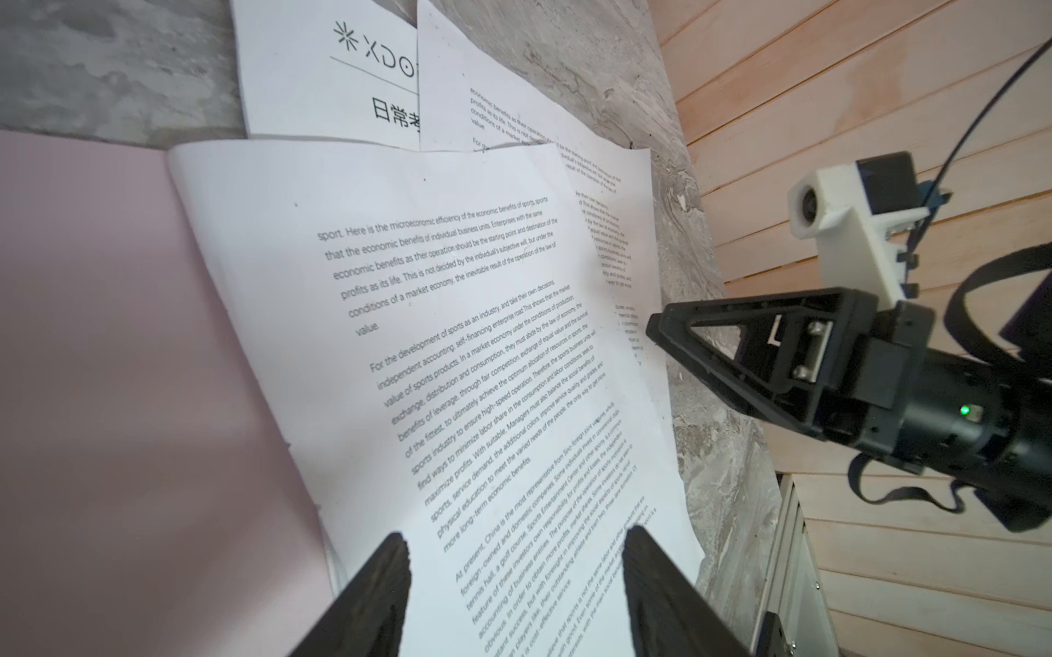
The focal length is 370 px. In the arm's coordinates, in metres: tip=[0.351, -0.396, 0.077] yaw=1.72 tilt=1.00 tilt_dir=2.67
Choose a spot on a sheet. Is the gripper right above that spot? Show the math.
Sheet: at (414, 290)
Going straight down, the gripper lands at: (405, 525)
Offset right in the picture ≈ -0.005 m (as if seen from straight overhead; perspective puts the point's pixel right of the landing spot)
Offset up in the picture ≈ 0.084 m
Picture right, in the arm's axes = (cos(yaw), sin(yaw)) = (cos(1.72), sin(1.72)) = (-0.149, 0.989)
Picture up, in the arm's axes = (-sin(yaw), cos(yaw)) = (-0.989, -0.149)
Move = offset right × picture right + offset up × picture up = -0.005 × (-0.149, 0.989) + 0.084 × (-0.989, -0.149) = (-0.082, -0.017) m
New position = tip + move = (0.351, -0.396) + (-0.082, -0.017) = (0.269, -0.413) m
Distance to move = √((-0.082)² + (-0.017)²) = 0.084 m
Lined up (within 0.02 m)? 0.084 ≥ 0.02, so no
